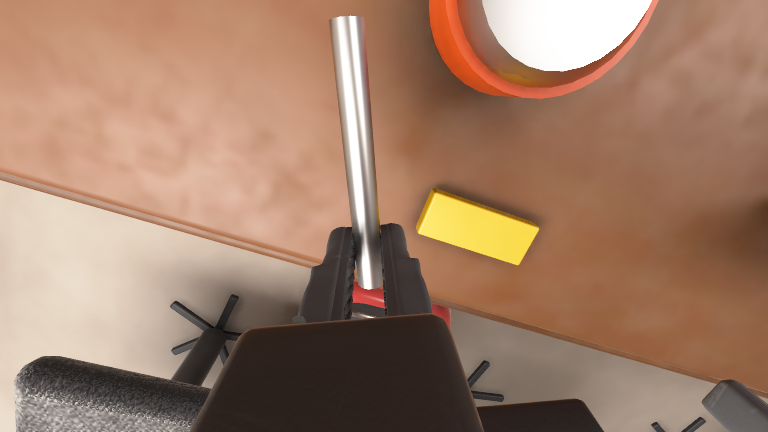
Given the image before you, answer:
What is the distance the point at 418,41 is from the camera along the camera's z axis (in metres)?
0.218

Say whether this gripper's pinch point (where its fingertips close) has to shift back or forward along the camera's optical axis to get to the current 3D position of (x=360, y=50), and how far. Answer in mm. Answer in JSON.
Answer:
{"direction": "back", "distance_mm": 40}

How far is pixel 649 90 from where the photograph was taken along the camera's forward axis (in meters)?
0.235

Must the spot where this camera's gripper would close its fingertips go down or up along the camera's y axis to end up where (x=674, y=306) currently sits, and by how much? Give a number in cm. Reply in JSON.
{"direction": "down", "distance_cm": 7.2}

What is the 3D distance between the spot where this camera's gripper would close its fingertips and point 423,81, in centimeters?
12.6

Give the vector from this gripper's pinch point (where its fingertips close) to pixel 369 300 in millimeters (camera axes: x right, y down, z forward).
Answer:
(-32, 224, 754)

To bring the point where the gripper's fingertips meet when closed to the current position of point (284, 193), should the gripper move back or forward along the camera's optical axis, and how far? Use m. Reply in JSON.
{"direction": "forward", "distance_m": 0.085}

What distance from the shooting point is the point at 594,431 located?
0.173 feet

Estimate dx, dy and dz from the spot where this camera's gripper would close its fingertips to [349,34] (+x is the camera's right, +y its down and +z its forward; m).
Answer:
(-0.005, -0.081, -0.043)

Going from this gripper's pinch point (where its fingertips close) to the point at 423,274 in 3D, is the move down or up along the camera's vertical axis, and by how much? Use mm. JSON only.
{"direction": "down", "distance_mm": 38}

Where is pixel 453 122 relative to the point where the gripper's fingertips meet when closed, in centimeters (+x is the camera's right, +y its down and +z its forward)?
(5.9, -8.0, 7.0)

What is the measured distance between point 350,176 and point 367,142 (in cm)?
1.7

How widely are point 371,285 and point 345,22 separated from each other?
11.6cm

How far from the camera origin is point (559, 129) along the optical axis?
0.798ft

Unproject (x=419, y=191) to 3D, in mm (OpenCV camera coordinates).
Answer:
(28, -19, 256)

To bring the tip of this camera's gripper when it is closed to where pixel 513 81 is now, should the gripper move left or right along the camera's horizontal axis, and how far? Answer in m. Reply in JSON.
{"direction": "right", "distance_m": 0.071}

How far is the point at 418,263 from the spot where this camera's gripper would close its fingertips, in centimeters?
4.8

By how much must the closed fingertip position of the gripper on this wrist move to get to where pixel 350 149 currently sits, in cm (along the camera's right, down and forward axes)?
(-0.6, -4.1, -2.7)

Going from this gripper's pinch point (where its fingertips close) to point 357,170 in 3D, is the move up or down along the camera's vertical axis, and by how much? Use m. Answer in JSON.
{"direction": "up", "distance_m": 0.032}
